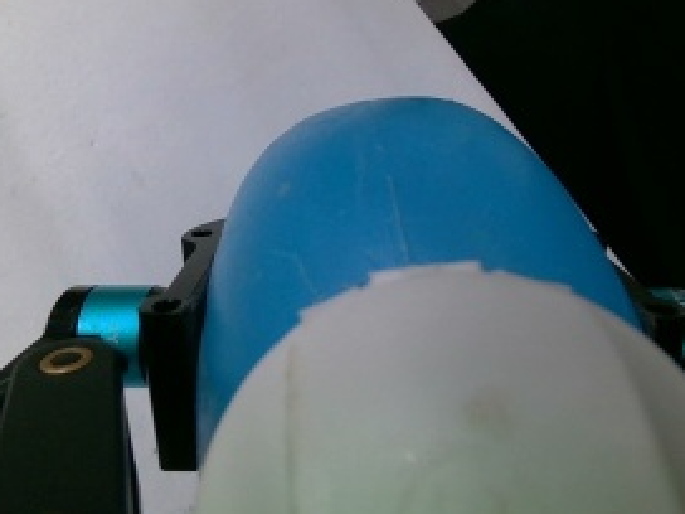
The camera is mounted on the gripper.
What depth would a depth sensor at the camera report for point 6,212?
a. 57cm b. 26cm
b. 26cm
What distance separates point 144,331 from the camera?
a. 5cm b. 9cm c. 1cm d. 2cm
b. 9cm
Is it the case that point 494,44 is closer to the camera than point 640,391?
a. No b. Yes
a. No
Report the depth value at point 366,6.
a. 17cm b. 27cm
b. 27cm
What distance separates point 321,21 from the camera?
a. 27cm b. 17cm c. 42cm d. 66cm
a. 27cm
